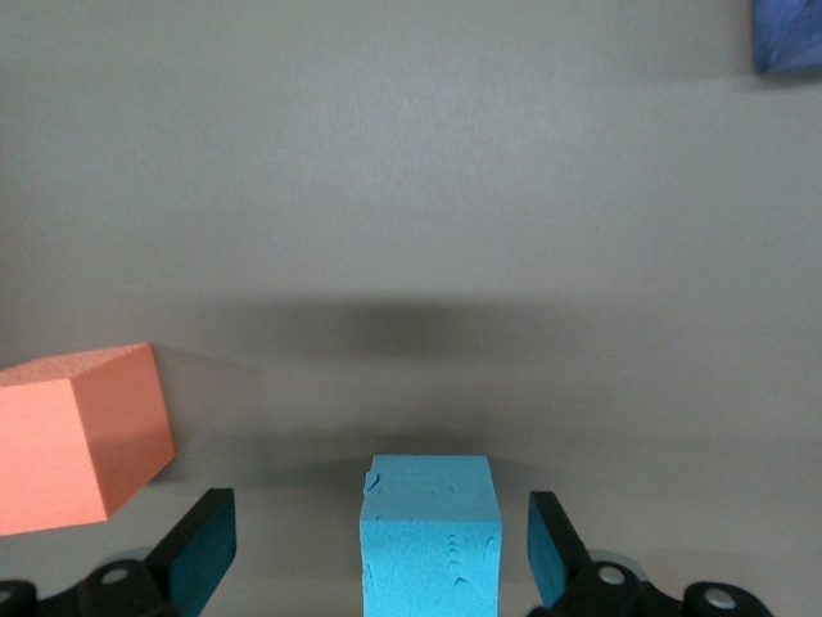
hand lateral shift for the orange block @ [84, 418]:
left by 12 cm
